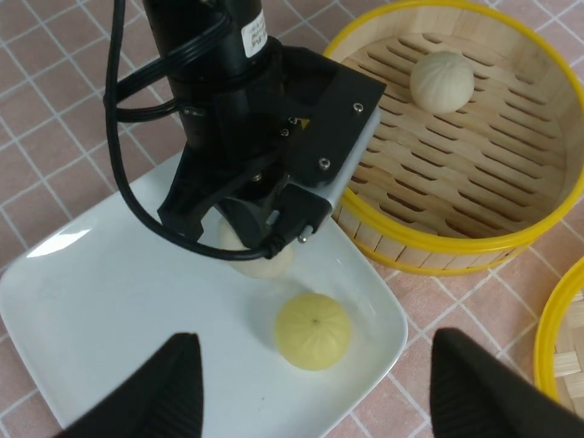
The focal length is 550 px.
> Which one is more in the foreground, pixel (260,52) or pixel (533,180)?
pixel (260,52)
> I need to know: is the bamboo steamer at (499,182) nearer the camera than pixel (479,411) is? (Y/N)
N
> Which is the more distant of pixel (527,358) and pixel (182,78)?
pixel (527,358)
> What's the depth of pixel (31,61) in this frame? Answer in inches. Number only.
20.3
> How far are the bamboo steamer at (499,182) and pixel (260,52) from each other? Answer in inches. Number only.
10.0
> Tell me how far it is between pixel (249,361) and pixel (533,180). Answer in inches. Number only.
10.6
